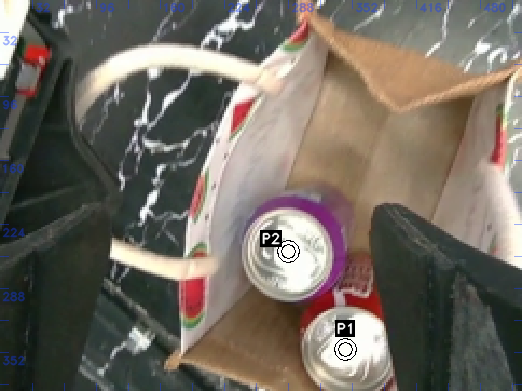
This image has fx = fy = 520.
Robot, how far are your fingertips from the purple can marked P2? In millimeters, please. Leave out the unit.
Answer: 161
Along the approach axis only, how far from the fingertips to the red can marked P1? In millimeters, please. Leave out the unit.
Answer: 20
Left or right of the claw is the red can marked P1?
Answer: right
